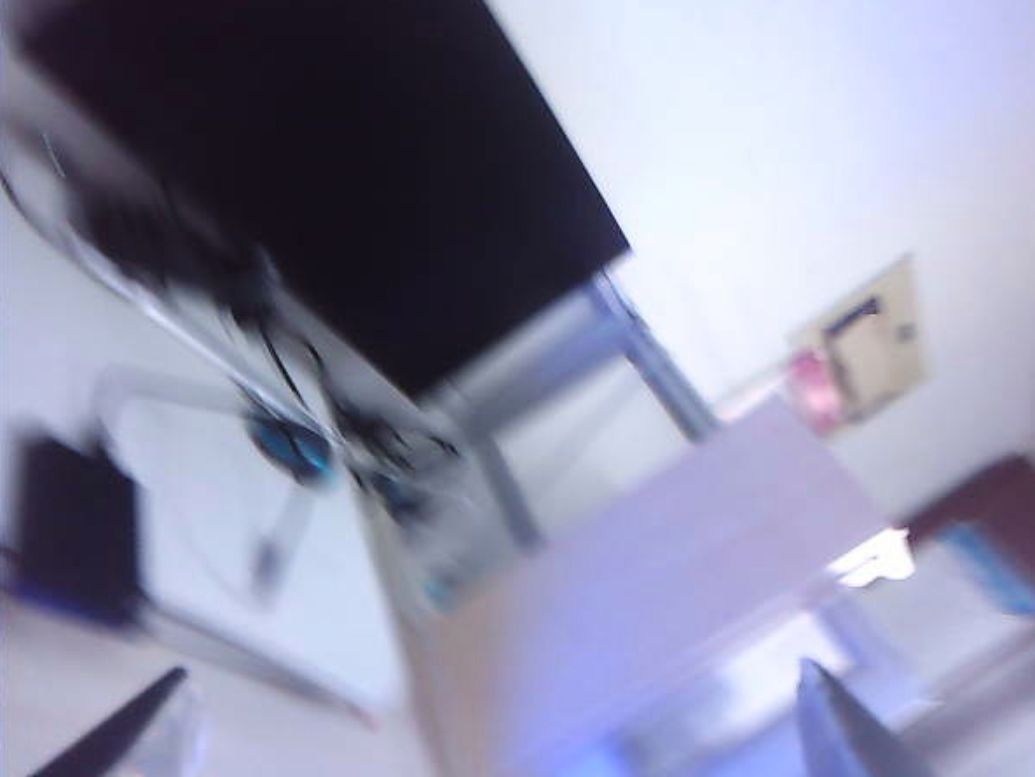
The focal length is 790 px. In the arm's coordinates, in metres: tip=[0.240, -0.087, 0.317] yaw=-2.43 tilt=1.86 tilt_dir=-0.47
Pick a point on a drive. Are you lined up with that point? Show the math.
Drive: at (74, 524)
Going straight down, the gripper lands: below the picture
Error right in the picture ≈ -0.107 m
Error up in the picture ≈ 0.339 m
Picture right, in the arm's axes = (cos(yaw), sin(yaw)) = (cos(-2.43), sin(-2.43)) = (-0.757, -0.653)
Picture up, in the arm's axes = (-sin(yaw), cos(yaw)) = (0.653, -0.757)
Move = error right × picture right + error up × picture up = -0.107 × (-0.757, -0.653) + 0.339 × (0.653, -0.757) = (0.302, -0.187) m
Goal = tip + move = (0.240, -0.087) + (0.302, -0.187) = (0.542, -0.274) m
Length of the move = √(0.302² + (-0.187)²) = 0.355 m
Lined up (within 0.02 m)? 0.355 ≥ 0.02, so no
